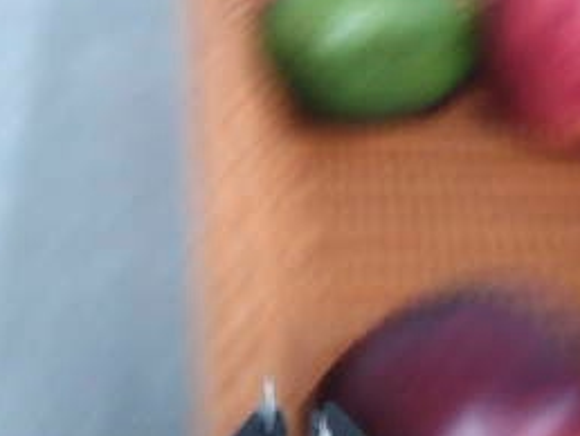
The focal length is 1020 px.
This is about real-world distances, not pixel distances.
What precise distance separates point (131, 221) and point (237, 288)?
0.118 m

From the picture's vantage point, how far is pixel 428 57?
0.337 metres

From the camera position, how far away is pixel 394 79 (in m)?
0.336

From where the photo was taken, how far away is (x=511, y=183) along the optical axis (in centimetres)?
34.2

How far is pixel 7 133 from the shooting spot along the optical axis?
0.362m

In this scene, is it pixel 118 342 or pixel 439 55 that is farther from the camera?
pixel 439 55

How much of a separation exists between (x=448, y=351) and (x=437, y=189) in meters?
0.137

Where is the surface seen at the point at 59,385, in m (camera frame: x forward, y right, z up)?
(0.281, -0.063, -0.046)

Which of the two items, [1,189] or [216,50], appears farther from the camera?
[1,189]

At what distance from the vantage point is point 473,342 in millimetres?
205

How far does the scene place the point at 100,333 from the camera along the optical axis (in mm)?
295

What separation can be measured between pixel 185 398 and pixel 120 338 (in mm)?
29

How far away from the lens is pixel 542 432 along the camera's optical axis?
0.642 ft

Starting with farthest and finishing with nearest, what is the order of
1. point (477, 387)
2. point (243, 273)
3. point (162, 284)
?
1. point (162, 284)
2. point (243, 273)
3. point (477, 387)

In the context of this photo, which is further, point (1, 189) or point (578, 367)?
point (1, 189)

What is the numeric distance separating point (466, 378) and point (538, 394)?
1.4cm

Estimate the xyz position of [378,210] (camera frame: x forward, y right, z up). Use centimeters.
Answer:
(32.6, 2.8, 0.3)

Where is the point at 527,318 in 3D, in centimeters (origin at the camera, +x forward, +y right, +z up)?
(21.3, 5.0, -2.1)

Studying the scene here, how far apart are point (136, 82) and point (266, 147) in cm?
10.9

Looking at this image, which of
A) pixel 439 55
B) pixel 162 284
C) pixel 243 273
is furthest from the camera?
pixel 439 55

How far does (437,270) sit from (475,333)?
101 millimetres

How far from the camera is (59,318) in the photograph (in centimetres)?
29.9

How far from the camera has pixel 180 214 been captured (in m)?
0.335
